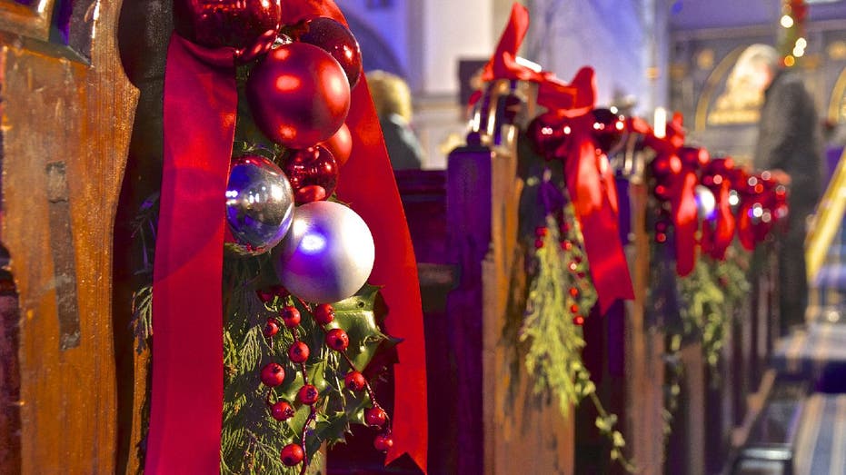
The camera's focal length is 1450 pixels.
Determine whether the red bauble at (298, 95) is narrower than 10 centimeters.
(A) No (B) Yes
B
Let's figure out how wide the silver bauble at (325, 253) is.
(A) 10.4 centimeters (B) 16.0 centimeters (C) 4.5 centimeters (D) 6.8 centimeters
D
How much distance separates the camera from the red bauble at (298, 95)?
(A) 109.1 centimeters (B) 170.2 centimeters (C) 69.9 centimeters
A
